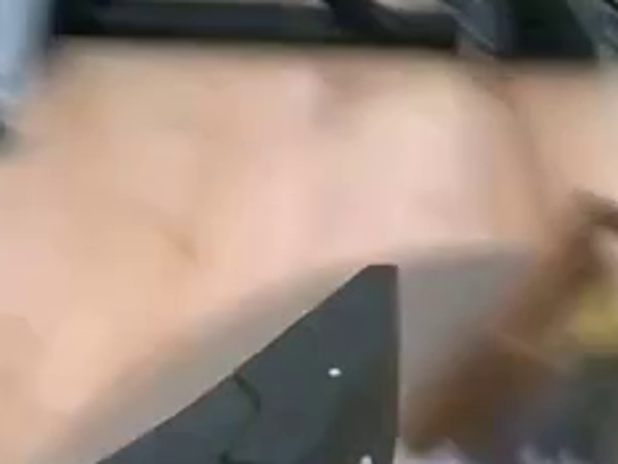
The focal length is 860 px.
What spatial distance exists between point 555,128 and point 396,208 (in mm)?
151

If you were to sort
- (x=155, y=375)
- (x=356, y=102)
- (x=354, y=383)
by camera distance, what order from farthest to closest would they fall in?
(x=356, y=102) > (x=155, y=375) > (x=354, y=383)

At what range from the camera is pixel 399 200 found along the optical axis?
47.2 cm

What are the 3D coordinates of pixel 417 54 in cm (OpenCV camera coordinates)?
(8.5, -13.8, 65.5)

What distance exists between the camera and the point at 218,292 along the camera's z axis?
406 millimetres

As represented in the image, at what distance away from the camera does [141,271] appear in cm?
42.2

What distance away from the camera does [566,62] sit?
2.094ft

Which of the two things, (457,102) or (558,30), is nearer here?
(457,102)

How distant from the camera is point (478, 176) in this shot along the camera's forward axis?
1.621 feet

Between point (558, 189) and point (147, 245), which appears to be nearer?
point (147, 245)

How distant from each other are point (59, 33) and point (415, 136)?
291 mm

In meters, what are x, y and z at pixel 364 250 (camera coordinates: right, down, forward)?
(0.029, 0.009, 0.433)

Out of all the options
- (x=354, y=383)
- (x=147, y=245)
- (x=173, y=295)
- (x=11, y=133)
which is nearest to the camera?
(x=354, y=383)

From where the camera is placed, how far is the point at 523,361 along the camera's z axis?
0.284 metres

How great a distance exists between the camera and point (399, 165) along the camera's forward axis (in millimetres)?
504

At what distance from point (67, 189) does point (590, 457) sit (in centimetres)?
34.6

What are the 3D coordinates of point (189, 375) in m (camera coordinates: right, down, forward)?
(-0.046, 0.056, 0.360)

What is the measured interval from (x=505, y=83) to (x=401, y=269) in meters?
0.247

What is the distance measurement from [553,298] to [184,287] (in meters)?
0.171

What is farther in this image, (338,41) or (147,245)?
(338,41)

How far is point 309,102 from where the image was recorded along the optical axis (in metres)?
0.579

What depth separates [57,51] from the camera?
0.655 meters

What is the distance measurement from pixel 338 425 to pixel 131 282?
1.166ft
